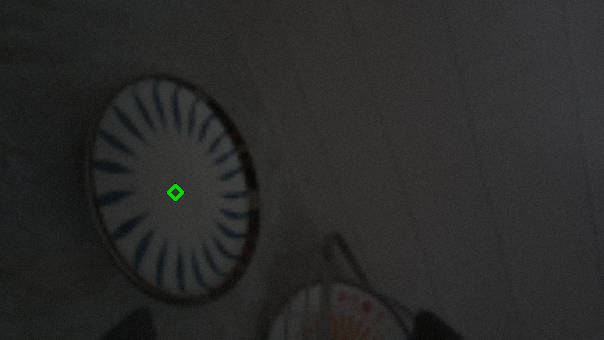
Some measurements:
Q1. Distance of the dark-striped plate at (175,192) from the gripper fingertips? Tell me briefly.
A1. About 8 inches.

